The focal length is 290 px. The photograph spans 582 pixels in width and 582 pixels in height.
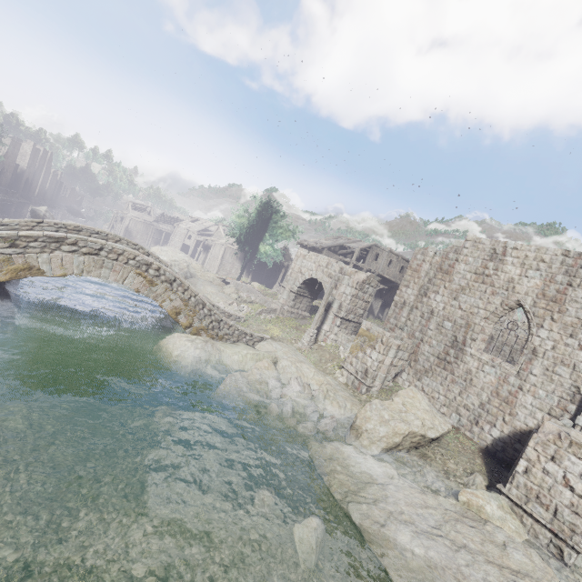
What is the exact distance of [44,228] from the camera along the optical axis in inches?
563

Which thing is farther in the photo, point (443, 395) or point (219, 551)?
point (443, 395)

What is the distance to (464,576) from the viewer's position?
7.06m

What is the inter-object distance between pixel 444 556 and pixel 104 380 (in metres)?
12.7

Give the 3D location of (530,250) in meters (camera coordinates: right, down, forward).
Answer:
(11.58, -1.96, 14.06)

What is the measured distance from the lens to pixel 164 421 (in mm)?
10539

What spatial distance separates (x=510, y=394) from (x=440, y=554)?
8634 millimetres

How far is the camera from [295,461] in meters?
10.5

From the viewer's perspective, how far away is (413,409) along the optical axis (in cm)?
1254

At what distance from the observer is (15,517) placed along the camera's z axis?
6215mm

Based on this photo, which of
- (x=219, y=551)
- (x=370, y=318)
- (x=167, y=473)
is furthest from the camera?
(x=370, y=318)

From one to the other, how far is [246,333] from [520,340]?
1984 cm

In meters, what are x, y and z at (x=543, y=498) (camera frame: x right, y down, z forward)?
(8.23, 6.78, 9.49)

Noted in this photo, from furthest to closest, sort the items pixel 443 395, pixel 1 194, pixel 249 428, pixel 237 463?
1. pixel 1 194
2. pixel 443 395
3. pixel 249 428
4. pixel 237 463

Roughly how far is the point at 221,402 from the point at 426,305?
1267 cm

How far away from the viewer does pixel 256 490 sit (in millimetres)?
8570

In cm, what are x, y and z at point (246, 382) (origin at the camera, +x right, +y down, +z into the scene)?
(-214, 444, 1415)

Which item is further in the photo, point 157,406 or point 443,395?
point 443,395

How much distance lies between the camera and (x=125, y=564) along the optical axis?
240 inches

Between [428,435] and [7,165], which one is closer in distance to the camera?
[428,435]

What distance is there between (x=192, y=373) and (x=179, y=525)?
24.9ft

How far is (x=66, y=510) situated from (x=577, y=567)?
567 inches

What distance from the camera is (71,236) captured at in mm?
12000
